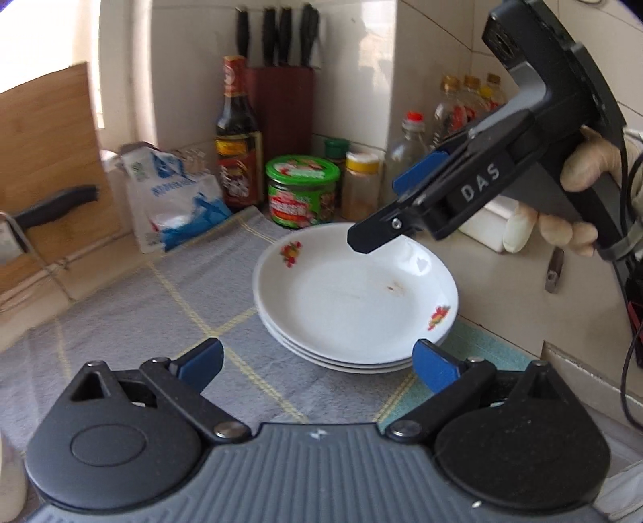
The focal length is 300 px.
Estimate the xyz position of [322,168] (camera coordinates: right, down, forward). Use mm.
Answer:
(6, -146, 419)

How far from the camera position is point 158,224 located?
36.2cm

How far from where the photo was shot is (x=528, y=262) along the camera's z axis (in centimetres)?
38.7

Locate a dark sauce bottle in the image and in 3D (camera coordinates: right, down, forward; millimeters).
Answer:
(237, 136), at (-113, -185, 379)

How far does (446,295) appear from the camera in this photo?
26.3 centimetres

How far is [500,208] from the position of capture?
14.12 inches

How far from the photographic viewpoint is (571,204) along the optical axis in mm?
136

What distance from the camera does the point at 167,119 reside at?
387 mm

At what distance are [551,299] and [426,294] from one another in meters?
0.210

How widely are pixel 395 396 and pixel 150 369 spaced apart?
18.8 cm

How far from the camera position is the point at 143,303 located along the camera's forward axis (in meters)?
0.289

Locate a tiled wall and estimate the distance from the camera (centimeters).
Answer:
(437, 48), 40.7 centimeters

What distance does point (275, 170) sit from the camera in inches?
15.56

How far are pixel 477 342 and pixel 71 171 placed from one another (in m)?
0.495

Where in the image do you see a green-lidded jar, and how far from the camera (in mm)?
(302,189), 386 mm

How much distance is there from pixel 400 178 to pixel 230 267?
21.6cm

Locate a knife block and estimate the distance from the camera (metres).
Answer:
(279, 86), 0.394 metres

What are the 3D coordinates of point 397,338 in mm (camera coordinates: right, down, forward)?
(68, 60, 249)

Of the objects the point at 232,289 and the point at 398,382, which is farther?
the point at 232,289

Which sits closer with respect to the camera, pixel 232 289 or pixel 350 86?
pixel 232 289

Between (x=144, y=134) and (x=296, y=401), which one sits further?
(x=144, y=134)
